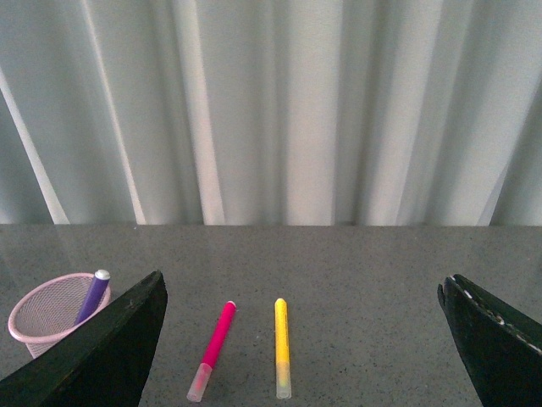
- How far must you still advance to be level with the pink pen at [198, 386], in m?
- About 0.135 meters
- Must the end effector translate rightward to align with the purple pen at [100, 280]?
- No
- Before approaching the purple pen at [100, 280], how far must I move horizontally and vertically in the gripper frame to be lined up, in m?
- Left 0.177 meters / down 0.158 meters
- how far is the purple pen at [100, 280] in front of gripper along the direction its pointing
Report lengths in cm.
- About 17.4 centimeters
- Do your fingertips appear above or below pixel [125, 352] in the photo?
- Above
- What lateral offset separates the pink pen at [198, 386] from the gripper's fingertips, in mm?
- Left 85 millimeters
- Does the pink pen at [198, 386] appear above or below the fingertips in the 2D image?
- Below
